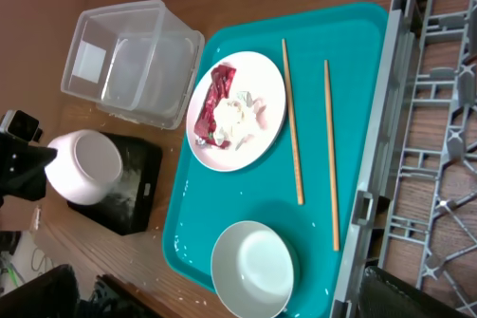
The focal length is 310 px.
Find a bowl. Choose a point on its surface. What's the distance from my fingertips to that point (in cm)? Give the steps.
Where the fingertips would meet: pixel (216, 282), depth ≈ 9.5 cm
Bowl: pixel (252, 255), depth ≈ 42.0 cm
Ahead = object depth − fingertip depth = 42.0 − 9.5 = 32.5 cm
Right of the fingertips ≈ 4.8 cm
Down from the fingertips ≈ 8.3 cm
Total distance = √(ahead² + right² + down²) = √(32.5² + 4.8² + 8.3²) = 33.9 cm
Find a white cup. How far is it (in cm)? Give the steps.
Pixel: (83, 171)
Edges: (83, 130), (83, 204)
Size in the image = 204 − 130 = 74 px
True size ≈ 10.8 cm
Distance = focal length × true size / size in the image = 310 × 10.8 / 74 = 45.2 cm
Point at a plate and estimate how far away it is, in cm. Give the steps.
Pixel: (259, 79)
Edges: (210, 168), (262, 54)
Size in the image = √((262 − 210)² + (168 − 54)²) = 125 px
True size ≈ 18.5 cm
Distance = focal length × true size / size in the image = 310 × 18.5 / 125 = 45.9 cm
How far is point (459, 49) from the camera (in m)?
0.309
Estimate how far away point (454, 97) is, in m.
0.294
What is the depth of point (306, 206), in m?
0.387
